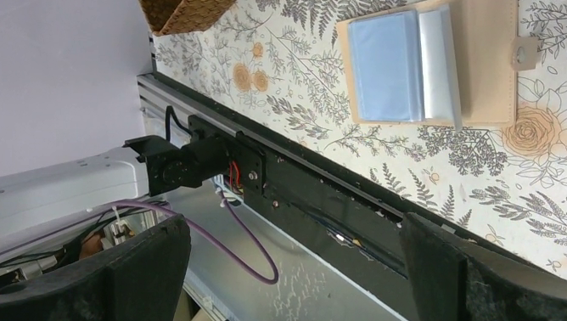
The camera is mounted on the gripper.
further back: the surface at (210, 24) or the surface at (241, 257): The surface at (241, 257).
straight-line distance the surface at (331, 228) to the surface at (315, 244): 5.0cm.
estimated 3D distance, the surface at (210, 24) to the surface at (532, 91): 40.2cm.
